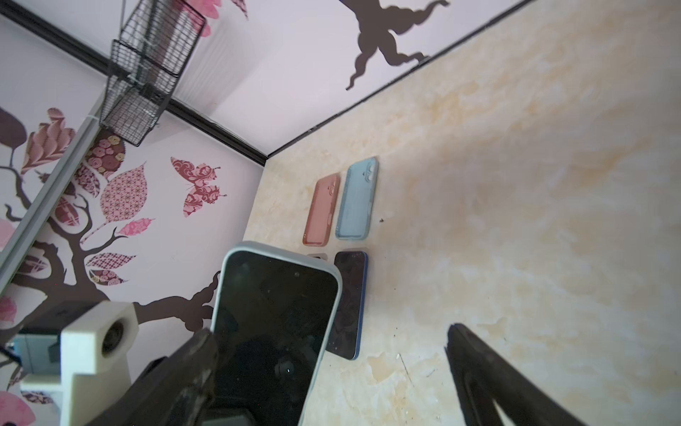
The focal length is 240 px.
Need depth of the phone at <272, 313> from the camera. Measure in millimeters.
147 millimeters.

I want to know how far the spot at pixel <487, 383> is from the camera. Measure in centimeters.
7.2 centimeters.

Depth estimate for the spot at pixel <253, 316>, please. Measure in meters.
0.148 meters.

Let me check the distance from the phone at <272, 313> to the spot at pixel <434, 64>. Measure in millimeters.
484 millimeters.

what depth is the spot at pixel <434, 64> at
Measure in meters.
0.444 meters.

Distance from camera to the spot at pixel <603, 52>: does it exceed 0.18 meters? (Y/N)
Y.

